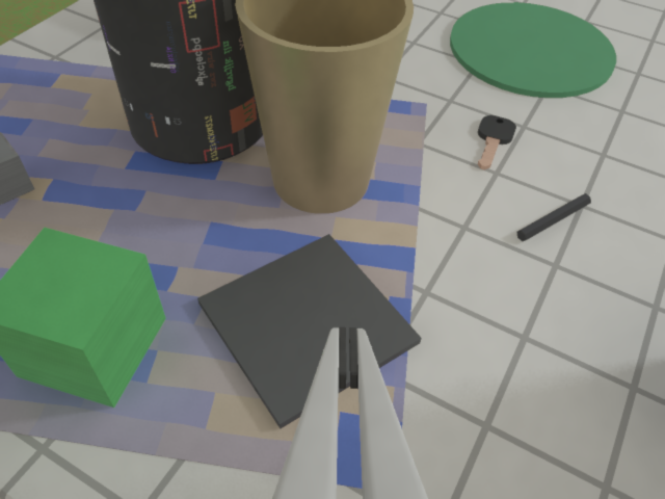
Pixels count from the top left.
Seen from the camera, the can near (182, 77) lies at a depth of 264 mm.
Looking through the camera, the tile near (298, 320) is about 244 mm away.
Seen from the camera, the point at (288, 32) lies at a depth of 267 mm.
Straight-line distance, the key near (494, 136) to the tile near (298, 320): 155 mm.
The point at (416, 35) is at a depth of 393 mm.
From where the picture was taken, the key near (494, 136) is about 324 mm away.
Between the coaster near (532, 50) and the block near (78, 315), the object deeper in the scene is the coaster.
